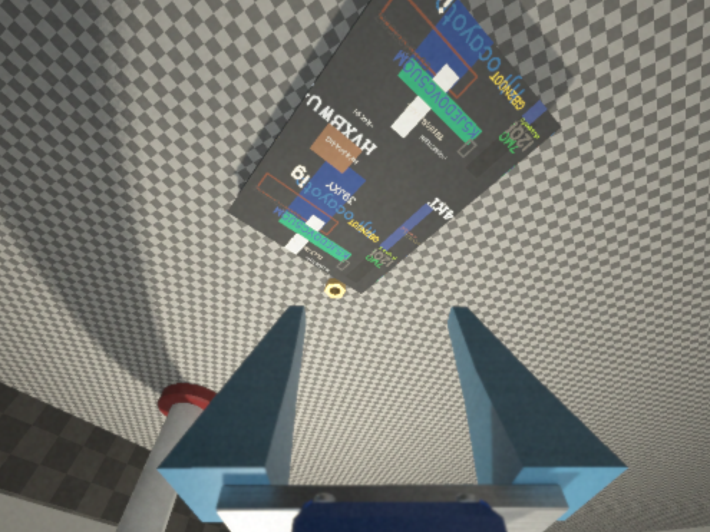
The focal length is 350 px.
Depth comparison between pixel (32, 410) and the book @ (393, 138): which is farther?
The more distant is pixel (32, 410).
the depth at the nut @ (334, 291)?
I'd say 371 mm.
From the camera's point of view, is pixel (498, 240) more than 450 mm away? Answer yes or no.
No
dist the nut @ (334, 291) to the book @ (393, 138)?
They're about 182 mm apart.
